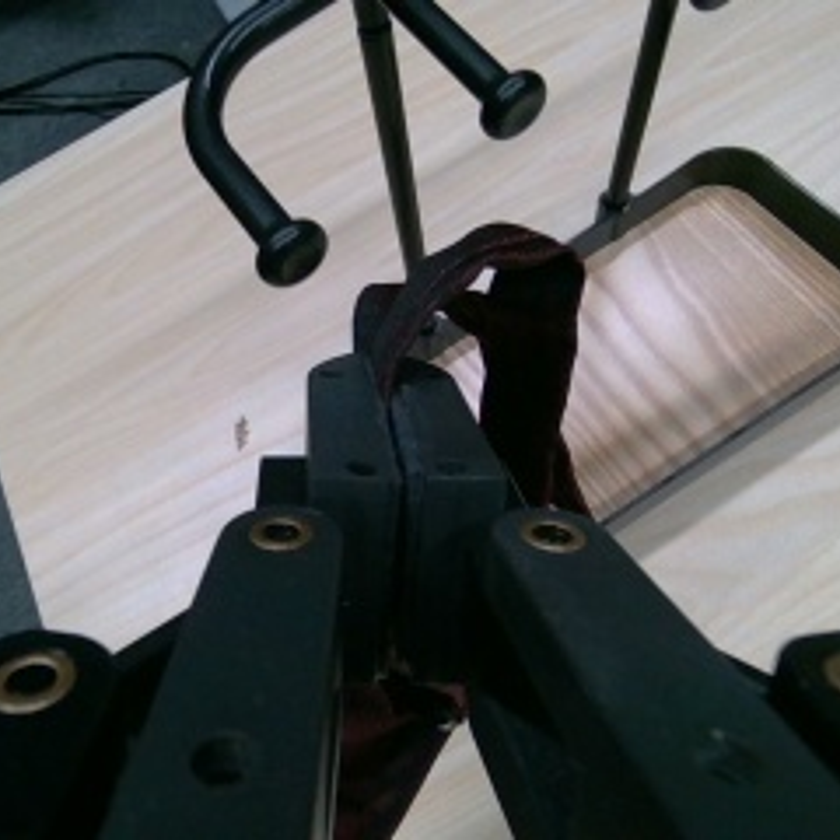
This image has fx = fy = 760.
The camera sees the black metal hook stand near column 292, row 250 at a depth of 12.8 cm.
